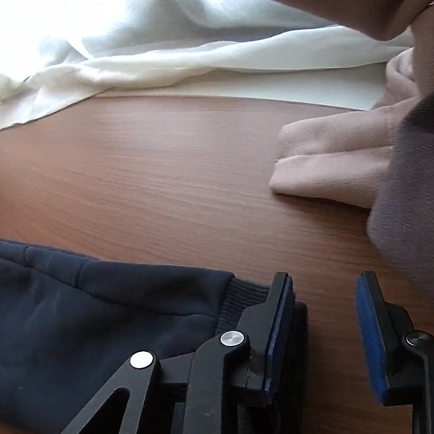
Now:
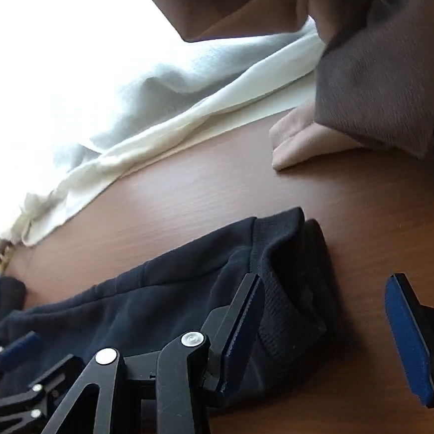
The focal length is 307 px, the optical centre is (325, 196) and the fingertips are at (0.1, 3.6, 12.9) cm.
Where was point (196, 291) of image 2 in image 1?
[139, 325]
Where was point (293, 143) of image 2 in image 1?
[306, 168]
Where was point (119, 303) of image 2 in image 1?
[49, 288]
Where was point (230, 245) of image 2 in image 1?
[191, 296]
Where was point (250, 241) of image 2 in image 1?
[218, 307]
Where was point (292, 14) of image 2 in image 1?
[387, 15]
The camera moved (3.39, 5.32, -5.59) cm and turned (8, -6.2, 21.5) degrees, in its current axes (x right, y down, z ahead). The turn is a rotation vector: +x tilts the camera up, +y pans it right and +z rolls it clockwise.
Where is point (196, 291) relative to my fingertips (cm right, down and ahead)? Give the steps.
Match in image 1: (139, 325)
Lens distortion: too large to triangulate
Depth ≈ 17.9 cm
Right of the camera ≈ -8.3 cm
Down from the camera ≈ 6.2 cm
From the fingertips = (right, down, depth) - fingertips = (-8.3, 6.2, 17.9) - (0.1, 3.6, 12.9) = (-8.4, 2.6, 5.0) cm
Is that point where the fingertips would close? no
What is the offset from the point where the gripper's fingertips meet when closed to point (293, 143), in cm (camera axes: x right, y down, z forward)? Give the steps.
Match in image 1: (306, 168)
Lens distortion: small
With the camera's turn undone = (306, 168) rotated by (-8, 6.2, -21.5) degrees = (338, 213)
Shift in y = 213 - 143 = 70 px
Pixels from centre = 213 - 196 = 17 px
Depth = (focal length * move down - pixels from centre * move ahead) / shift = (307 * 5.32 - 17 * (-5.59)) / 70 = (1633.24 - (-95.03)) / 70 = 1728.27 / 70 = 24.7 cm
Right of the camera = (x - centre x) * depth / focal length = (293 - 325) * 24.7 / 307 = -2.6 cm
Down from the camera = (y - centre y) * depth / focal length = (143 - 196) * 24.7 / 307 = -4.3 cm
From the fingertips = (right, down, depth) - fingertips = (-2.6, -4.3, 24.7) - (0.1, 3.6, 12.9) = (-2.7, -7.9, 11.8) cm
Is that point where the fingertips would close? no
